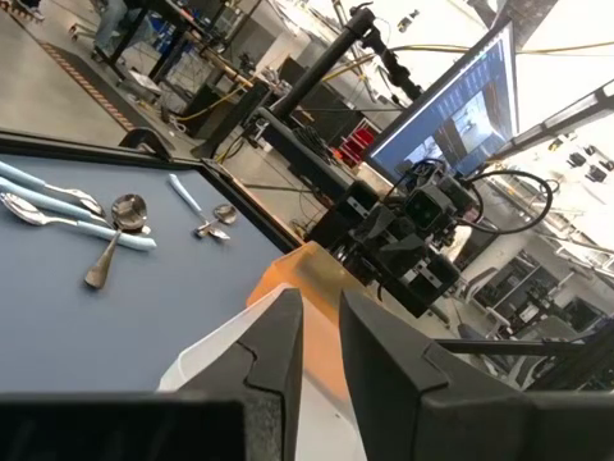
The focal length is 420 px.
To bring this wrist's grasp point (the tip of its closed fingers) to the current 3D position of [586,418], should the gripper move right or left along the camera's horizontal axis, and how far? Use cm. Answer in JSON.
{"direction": "right", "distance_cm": 2.0}

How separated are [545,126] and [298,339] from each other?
133.12 inches

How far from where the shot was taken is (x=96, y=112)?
2.774m

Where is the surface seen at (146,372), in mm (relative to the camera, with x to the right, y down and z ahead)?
(-126, 110, 315)

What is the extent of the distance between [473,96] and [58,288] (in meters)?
0.982

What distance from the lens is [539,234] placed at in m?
3.832

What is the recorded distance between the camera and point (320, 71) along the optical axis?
110.4 cm

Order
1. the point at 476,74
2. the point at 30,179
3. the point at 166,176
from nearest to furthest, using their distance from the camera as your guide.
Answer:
the point at 30,179
the point at 166,176
the point at 476,74

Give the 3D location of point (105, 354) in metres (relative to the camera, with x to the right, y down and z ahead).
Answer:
(-0.151, 0.092, 0.300)

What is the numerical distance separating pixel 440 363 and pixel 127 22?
4.078 meters

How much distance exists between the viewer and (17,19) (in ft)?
10.112

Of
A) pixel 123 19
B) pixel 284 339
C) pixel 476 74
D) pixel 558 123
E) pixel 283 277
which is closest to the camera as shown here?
pixel 284 339

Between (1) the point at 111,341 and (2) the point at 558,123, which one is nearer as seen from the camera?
(1) the point at 111,341

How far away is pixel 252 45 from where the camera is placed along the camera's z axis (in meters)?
3.784

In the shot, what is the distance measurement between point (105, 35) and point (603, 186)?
4408mm

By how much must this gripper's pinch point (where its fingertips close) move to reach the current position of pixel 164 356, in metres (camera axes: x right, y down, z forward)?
(-0.125, 0.086, 0.231)

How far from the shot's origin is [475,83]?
966 mm

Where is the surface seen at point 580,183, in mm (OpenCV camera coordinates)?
(2364, -404, 3701)

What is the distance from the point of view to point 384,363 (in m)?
0.073

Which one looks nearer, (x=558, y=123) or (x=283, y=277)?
(x=283, y=277)

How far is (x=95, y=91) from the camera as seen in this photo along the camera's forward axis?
2.938 metres

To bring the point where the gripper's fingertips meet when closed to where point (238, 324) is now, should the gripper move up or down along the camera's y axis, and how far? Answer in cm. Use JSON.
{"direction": "down", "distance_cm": 6.3}

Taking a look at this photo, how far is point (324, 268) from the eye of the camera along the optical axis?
1.878ft

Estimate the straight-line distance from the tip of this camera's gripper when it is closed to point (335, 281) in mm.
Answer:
475

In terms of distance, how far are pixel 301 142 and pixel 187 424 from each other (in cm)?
110.3

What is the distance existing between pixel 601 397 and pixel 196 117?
368.4 cm
